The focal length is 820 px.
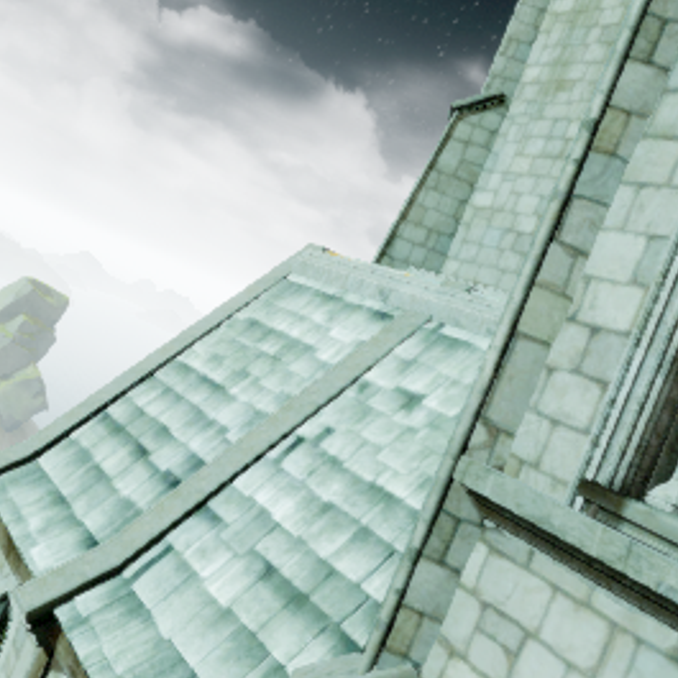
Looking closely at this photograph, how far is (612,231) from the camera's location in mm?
5919

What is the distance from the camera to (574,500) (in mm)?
5458

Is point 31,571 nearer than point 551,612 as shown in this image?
No

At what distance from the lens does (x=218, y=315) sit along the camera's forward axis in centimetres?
1504

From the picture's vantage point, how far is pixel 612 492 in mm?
5283

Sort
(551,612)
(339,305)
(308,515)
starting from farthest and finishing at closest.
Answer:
(339,305) → (308,515) → (551,612)

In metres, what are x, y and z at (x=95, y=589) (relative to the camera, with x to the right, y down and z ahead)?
(-3.04, 3.09, 10.12)

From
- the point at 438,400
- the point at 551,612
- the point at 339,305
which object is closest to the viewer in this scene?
the point at 551,612

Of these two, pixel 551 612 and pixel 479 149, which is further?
pixel 479 149

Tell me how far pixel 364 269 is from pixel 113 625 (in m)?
7.21

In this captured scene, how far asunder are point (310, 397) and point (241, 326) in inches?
125

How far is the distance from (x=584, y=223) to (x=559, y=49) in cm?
1025

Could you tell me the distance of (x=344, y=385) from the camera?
38.6 feet

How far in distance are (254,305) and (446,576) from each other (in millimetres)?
9516

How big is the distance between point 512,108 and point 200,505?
9.44 m

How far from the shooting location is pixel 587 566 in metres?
5.29

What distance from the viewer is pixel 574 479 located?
5.46 metres

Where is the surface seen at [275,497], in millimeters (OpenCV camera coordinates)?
(-841, 1983, 10432)

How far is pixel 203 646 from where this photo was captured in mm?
8904

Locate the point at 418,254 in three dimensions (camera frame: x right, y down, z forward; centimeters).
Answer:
(145, -163, 1555)

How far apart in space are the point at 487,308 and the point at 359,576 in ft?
15.3

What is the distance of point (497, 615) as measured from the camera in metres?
5.72

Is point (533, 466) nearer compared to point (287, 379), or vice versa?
point (533, 466)
